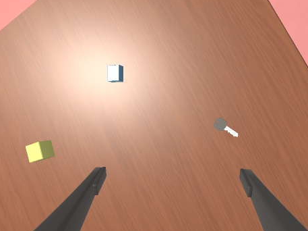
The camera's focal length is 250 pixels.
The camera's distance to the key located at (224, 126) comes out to 0.39 m.
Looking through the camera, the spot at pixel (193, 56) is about 0.40 m away.
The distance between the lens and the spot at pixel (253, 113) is 0.37 m.
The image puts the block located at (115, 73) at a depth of 0.43 m.
